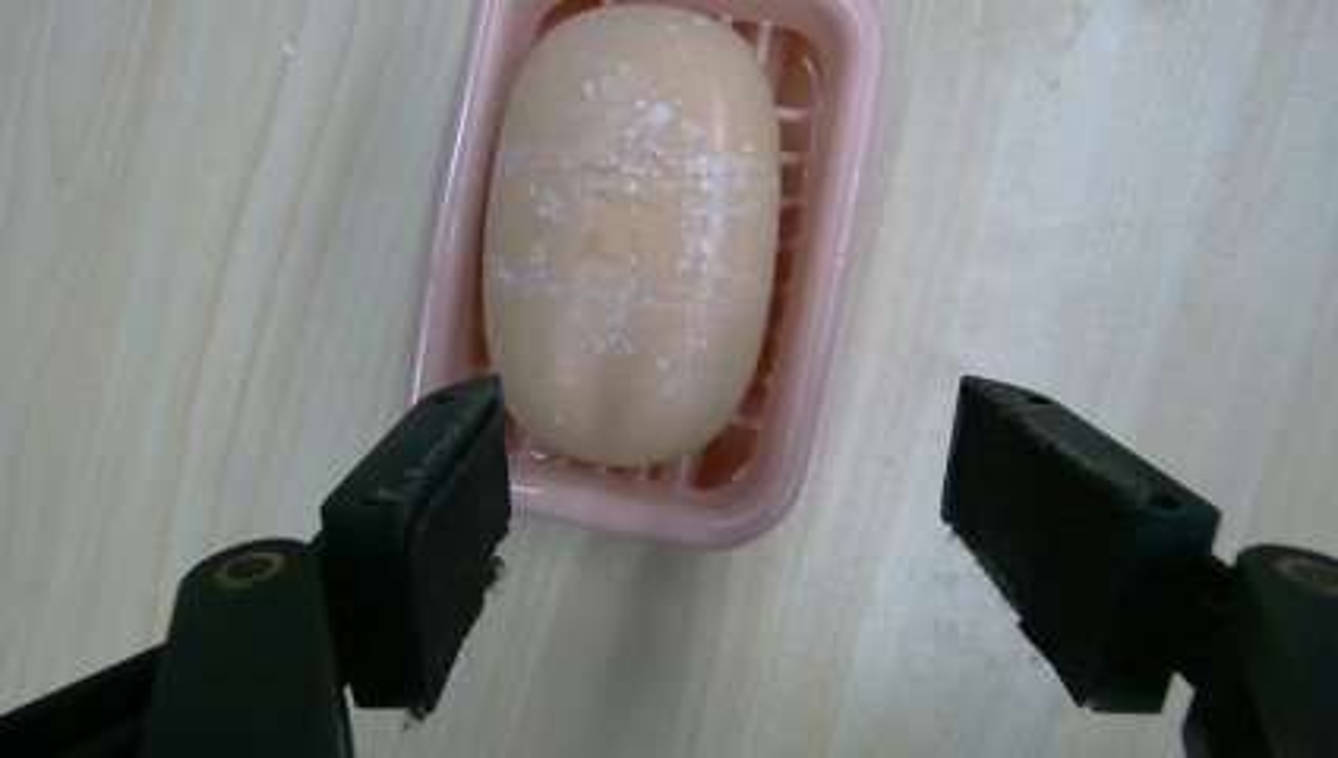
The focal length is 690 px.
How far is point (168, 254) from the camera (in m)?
0.179
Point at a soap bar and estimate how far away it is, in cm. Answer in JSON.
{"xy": [632, 191], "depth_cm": 12.5}
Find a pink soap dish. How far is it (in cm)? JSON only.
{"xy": [705, 500], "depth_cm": 14.2}
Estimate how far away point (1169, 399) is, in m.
0.163
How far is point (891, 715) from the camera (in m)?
0.170
